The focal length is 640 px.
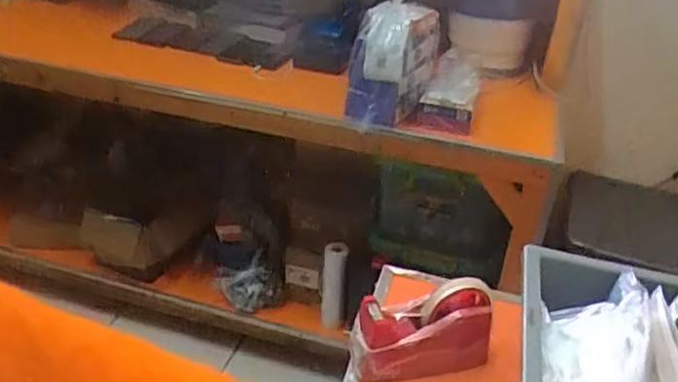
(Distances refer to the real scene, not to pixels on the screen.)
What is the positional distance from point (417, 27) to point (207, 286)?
0.97m

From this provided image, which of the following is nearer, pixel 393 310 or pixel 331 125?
pixel 393 310

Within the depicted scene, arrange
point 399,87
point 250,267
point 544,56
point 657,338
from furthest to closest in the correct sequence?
1. point 250,267
2. point 544,56
3. point 399,87
4. point 657,338

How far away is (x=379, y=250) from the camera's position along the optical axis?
1.79 metres

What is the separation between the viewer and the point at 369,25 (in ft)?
4.57

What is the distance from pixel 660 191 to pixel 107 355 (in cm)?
234.4

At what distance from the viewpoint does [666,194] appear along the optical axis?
2.29 metres

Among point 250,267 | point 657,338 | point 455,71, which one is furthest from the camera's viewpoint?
point 250,267

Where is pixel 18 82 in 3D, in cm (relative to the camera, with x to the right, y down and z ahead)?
(-83.8, -28.2, 167.3)

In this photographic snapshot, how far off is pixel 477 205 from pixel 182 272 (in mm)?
887

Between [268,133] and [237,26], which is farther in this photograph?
[237,26]

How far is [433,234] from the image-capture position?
67.78 inches

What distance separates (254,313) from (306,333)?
0.16 metres

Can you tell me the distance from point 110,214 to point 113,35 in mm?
503

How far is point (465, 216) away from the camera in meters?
1.65

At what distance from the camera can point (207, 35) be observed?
182.6 centimetres

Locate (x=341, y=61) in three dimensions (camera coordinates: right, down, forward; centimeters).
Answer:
(0.8, -35.7, 176.7)

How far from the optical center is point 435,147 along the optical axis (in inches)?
56.89

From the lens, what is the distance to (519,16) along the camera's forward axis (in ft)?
5.70

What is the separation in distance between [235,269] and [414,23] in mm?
912

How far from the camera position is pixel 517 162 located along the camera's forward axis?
4.713 feet

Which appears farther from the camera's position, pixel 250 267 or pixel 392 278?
pixel 250 267

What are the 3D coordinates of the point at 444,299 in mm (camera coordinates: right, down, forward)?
(124, 126, 751)
